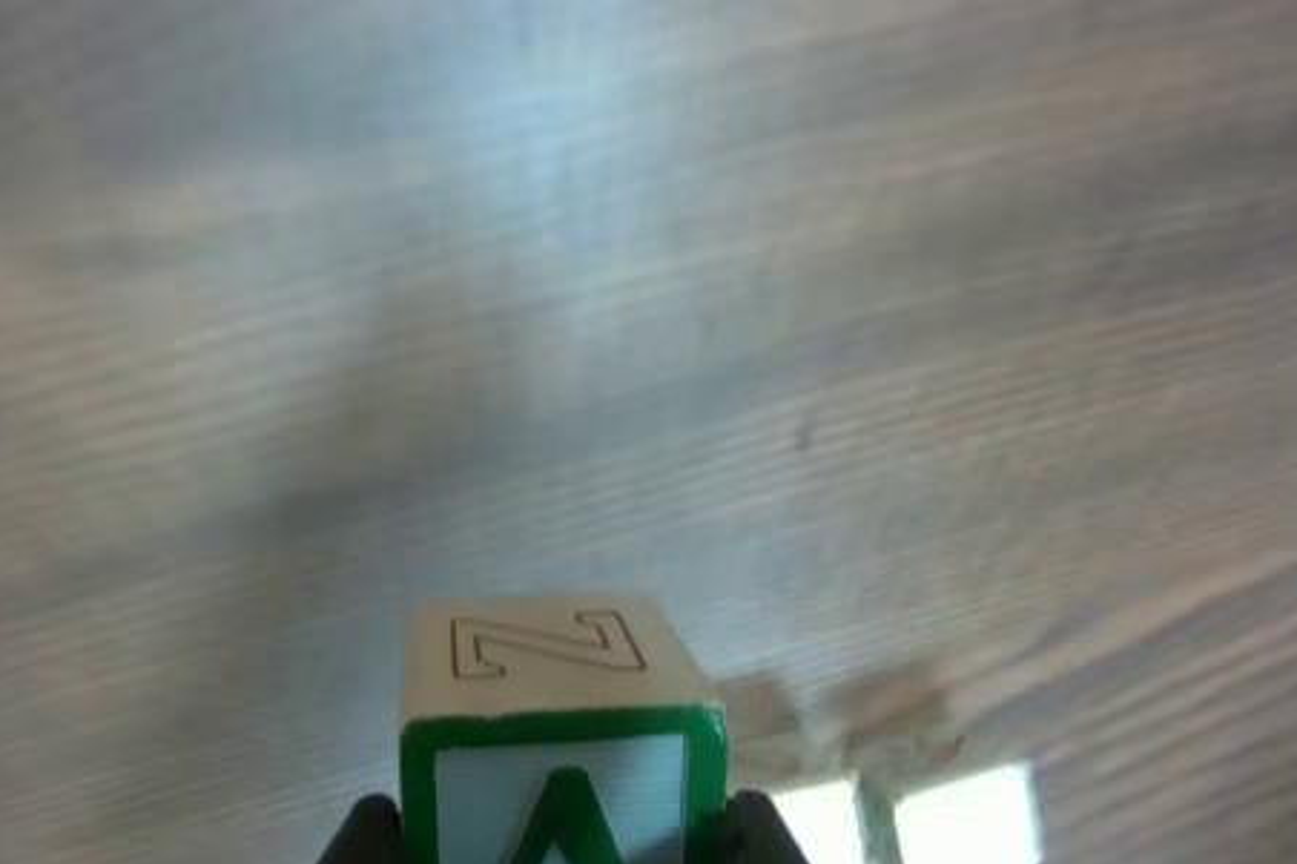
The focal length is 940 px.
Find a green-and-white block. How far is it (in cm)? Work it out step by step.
Location: (563, 727)
Endpoints: (403, 796), (724, 796)
Span in pixels = 724 - 403 = 321 px
Physical span ≈ 2.9 cm
Depth = focal length · physical span / span in pixels = 940 · 2.9 / 321 = 8.5 cm
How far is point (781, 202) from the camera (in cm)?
20.8
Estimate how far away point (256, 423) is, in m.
0.209
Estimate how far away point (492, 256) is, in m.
0.205
